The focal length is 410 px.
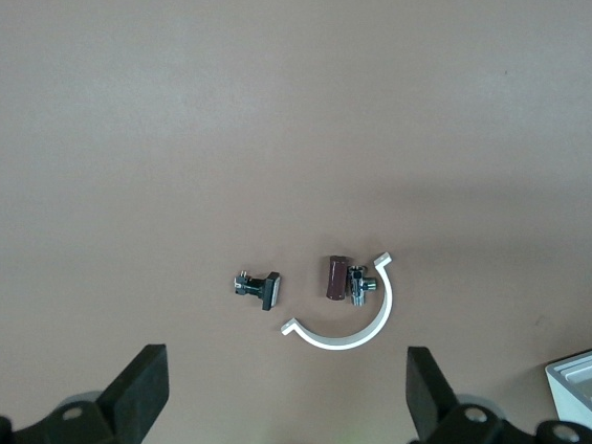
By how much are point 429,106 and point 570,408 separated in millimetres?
489

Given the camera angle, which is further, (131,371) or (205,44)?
(205,44)

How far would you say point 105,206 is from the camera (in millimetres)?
602

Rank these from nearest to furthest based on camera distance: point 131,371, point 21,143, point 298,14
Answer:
1. point 131,371
2. point 298,14
3. point 21,143

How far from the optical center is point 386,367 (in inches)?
25.53

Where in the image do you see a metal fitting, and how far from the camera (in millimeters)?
(358, 286), 601 millimeters

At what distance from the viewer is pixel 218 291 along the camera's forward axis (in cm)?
62.6

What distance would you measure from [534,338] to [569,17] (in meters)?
0.48

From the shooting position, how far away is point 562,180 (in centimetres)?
58.2

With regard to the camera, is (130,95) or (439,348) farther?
(439,348)

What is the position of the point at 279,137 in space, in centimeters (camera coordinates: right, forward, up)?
(-2.3, 57.7, 12.0)

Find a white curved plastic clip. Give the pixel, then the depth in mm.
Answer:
(342, 339), 634 mm

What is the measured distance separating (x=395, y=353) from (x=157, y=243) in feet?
1.33

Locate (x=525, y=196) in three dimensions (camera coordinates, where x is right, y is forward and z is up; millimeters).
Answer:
(342, 588, 38)

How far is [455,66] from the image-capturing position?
552mm

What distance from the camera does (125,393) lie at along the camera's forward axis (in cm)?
12.1

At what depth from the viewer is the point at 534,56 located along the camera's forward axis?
21.55 inches

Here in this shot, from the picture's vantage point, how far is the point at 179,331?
2.103ft

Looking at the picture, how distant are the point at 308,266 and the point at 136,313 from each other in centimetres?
27.5
